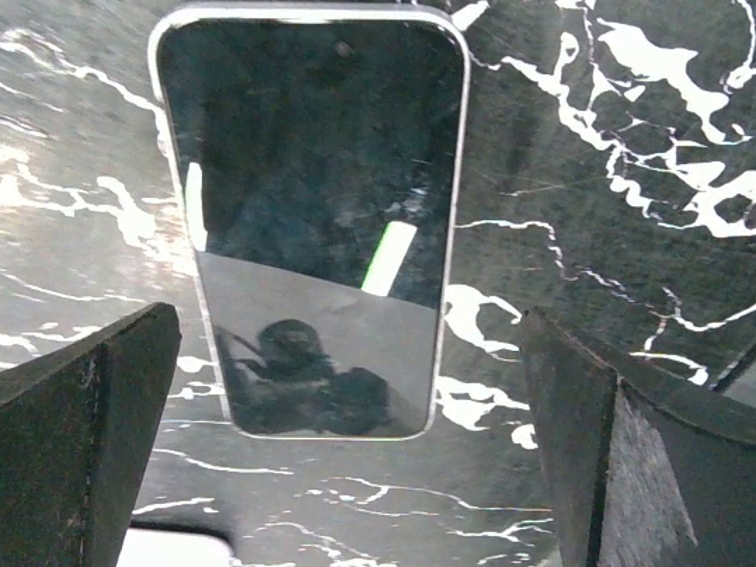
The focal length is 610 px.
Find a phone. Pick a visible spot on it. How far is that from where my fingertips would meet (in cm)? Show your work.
Where the fingertips would meet: at (346, 321), depth ≈ 14.9 cm
Phone: at (313, 91), depth ≈ 13.8 cm
Ahead = object depth - fingertip depth = 13.8 - 14.9 = -1.1 cm
Right of the fingertips ≈ -0.7 cm
Down from the fingertips ≈ -5.3 cm
Distance = √(ahead² + right² + down²) = √((-1.1)² + (-0.7)² + (-5.3)²) = 5.5 cm
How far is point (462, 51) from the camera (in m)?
0.131
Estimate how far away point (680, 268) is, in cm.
18.2
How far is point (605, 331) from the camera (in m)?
0.197
